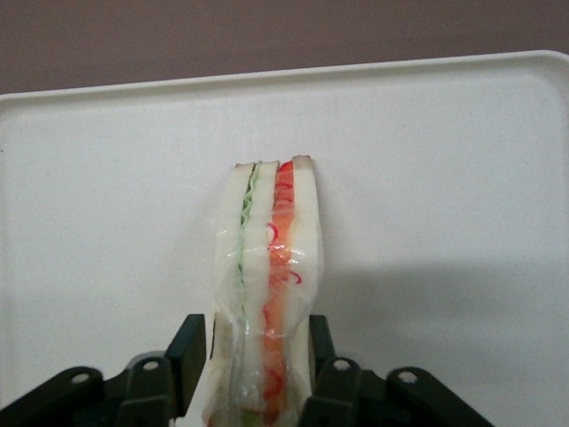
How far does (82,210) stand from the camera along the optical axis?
0.233 m

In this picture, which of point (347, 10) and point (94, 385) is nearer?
point (94, 385)

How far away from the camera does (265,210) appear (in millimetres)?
172

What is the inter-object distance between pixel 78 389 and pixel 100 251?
0.145 m

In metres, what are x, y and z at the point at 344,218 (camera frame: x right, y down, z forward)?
(0.036, 0.003, 0.223)

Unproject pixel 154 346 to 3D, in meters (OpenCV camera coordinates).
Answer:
(-0.080, 0.082, 0.229)

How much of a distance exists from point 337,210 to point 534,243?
0.116 meters

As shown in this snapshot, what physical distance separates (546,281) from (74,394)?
9.38 inches

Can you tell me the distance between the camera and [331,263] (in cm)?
22.3

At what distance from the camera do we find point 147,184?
231mm

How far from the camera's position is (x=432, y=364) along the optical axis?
218 mm

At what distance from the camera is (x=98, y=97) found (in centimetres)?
23.3

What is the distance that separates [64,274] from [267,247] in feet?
0.504

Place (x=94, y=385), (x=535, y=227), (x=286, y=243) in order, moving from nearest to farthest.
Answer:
(x=94, y=385) < (x=286, y=243) < (x=535, y=227)

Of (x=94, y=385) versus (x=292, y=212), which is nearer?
(x=94, y=385)

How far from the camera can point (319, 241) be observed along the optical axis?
0.161 m

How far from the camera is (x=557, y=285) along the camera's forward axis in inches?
8.42

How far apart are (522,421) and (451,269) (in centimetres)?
9.6

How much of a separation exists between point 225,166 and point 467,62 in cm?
15.4

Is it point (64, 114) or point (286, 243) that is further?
point (64, 114)

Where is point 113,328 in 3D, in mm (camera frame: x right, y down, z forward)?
(-106, 72, 231)

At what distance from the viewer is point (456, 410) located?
94 millimetres

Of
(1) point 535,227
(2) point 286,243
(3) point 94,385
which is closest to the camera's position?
(3) point 94,385
